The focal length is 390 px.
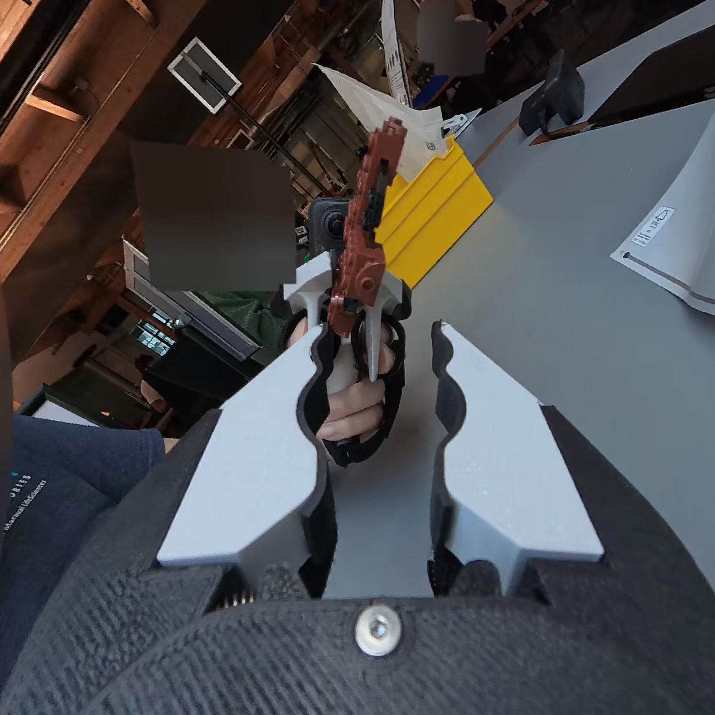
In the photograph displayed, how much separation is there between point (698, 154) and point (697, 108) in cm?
12.0

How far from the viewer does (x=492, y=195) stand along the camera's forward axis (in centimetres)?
54.5

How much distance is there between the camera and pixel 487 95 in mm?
3522

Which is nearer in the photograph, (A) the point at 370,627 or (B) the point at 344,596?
(A) the point at 370,627

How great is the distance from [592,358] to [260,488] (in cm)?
21.9

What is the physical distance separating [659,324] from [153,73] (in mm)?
5614

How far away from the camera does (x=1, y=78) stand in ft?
10.063

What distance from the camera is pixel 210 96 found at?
2.272 m

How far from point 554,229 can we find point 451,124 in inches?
36.93

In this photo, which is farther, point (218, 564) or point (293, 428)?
point (293, 428)

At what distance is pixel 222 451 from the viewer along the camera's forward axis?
8.4 cm

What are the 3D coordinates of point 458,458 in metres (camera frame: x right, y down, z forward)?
(0.021, 0.021, 0.078)

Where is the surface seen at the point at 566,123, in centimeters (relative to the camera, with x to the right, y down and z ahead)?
(27.0, -29.9, 48.1)

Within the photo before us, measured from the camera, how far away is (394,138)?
134 mm

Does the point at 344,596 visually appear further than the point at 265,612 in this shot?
Yes

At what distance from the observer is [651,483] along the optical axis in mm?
157

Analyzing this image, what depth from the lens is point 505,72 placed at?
3244 millimetres
